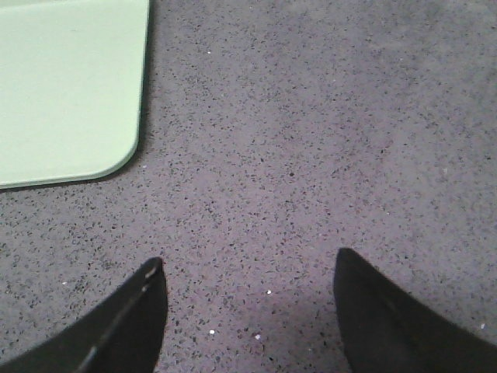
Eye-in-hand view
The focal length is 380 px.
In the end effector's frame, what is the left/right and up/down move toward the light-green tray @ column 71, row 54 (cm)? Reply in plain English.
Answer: Aligning the claw with the light-green tray @ column 71, row 54 in the tool frame takes 18.1 cm left and 5.1 cm up.
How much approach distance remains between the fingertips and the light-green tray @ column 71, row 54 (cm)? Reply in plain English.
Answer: The remaining forward travel before the fingers are even with the light-green tray @ column 71, row 54 is 30.9 cm.
